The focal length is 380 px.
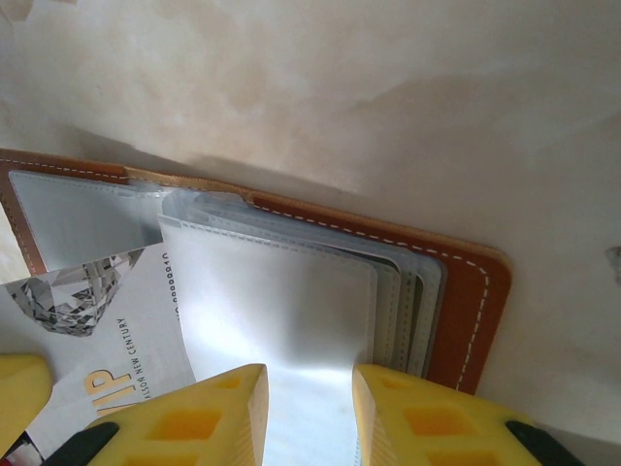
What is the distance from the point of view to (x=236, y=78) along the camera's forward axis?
0.083 metres

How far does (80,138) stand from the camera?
122 mm

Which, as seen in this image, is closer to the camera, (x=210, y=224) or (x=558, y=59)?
(x=558, y=59)

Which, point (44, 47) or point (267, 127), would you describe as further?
point (44, 47)

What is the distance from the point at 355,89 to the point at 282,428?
97 millimetres

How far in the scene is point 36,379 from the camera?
3.89 inches

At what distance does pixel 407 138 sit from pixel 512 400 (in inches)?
2.47

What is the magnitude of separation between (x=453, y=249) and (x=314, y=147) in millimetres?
35

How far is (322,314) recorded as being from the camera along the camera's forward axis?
0.282 ft

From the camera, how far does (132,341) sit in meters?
0.110

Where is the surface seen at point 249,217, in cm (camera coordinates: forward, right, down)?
(8.9, -1.4, -0.4)

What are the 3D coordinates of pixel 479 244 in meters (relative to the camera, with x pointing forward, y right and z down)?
(0.072, 0.032, 0.001)

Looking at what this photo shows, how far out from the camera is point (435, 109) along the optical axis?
0.065m

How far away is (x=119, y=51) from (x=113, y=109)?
1.7 cm

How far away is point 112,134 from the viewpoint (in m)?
0.113

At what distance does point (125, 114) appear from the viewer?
10.6cm

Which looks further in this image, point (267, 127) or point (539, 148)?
point (267, 127)

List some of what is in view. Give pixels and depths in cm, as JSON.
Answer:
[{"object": "pale printed credit card", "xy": [97, 349], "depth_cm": 10.7}]
